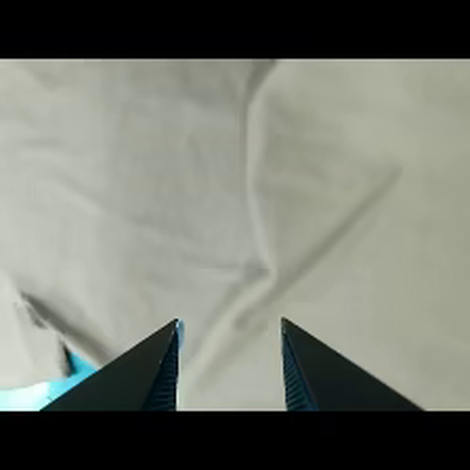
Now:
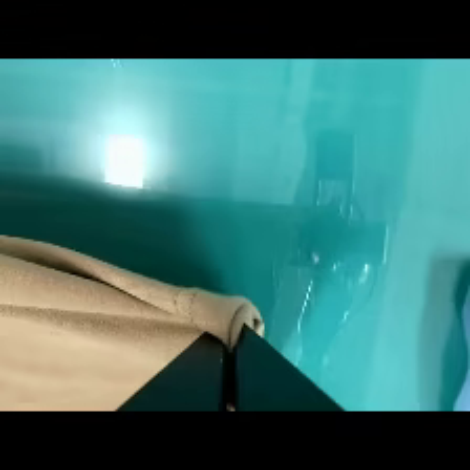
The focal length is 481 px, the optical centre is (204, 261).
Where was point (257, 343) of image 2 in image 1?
on the gripper
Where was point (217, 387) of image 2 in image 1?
on the gripper
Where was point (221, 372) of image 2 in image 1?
on the gripper
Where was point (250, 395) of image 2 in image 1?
on the gripper
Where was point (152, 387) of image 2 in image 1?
on the gripper
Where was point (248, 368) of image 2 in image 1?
on the gripper
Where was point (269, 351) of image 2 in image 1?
on the gripper
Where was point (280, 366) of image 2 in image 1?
on the gripper
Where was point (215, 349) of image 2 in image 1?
on the gripper
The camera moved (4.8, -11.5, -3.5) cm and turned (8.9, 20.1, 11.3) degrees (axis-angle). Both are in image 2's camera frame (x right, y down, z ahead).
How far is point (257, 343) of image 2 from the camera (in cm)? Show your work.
Same point in image 1: it moves with the camera, so can't triangulate
Estimated depth ≈ 14.4 cm
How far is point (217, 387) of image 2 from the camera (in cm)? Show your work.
Same point in image 1: it moves with the camera, so can't triangulate
Estimated depth ≈ 11.7 cm
